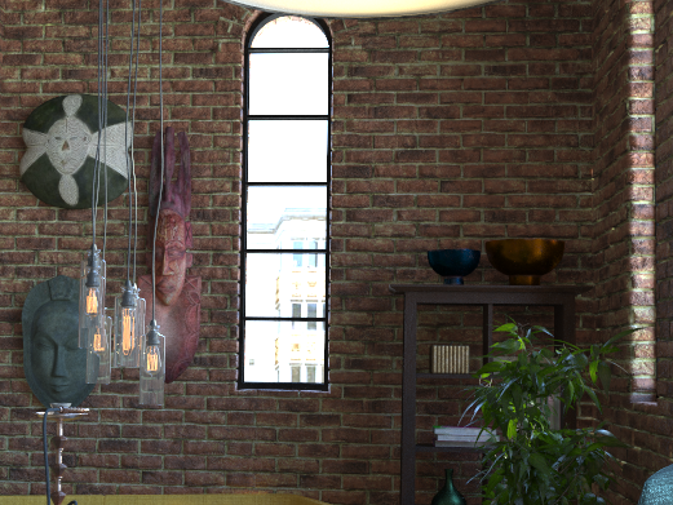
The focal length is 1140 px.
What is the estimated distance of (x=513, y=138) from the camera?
512 cm

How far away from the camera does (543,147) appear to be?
16.8 ft

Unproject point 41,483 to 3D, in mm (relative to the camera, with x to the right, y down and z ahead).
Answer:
(-1325, 1043, 5030)

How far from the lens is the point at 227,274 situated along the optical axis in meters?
5.09

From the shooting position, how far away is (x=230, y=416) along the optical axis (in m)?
5.03

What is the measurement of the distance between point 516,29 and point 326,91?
89 cm

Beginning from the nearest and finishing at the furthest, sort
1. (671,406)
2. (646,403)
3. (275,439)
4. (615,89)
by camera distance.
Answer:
(671,406) < (646,403) < (615,89) < (275,439)

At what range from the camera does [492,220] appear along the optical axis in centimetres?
509

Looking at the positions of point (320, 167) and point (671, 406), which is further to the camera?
point (320, 167)

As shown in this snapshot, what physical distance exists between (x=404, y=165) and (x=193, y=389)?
54.1 inches

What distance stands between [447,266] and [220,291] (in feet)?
3.45

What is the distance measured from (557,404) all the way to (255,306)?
4.64 ft

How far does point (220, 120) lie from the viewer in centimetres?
517

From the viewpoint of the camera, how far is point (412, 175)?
16.8 feet

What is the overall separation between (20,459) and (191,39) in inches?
81.2

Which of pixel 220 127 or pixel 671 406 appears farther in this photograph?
pixel 220 127

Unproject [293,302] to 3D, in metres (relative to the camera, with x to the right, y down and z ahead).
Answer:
(-0.20, 0.23, 5.20)

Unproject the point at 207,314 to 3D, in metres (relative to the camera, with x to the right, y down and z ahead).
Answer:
(-0.58, 0.28, 5.08)

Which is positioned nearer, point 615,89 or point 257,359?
point 615,89

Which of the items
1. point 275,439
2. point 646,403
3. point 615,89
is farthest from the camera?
point 275,439

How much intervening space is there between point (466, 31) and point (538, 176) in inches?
28.5

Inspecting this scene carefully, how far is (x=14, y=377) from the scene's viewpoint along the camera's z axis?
16.7 feet

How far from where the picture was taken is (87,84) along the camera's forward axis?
5.20 m
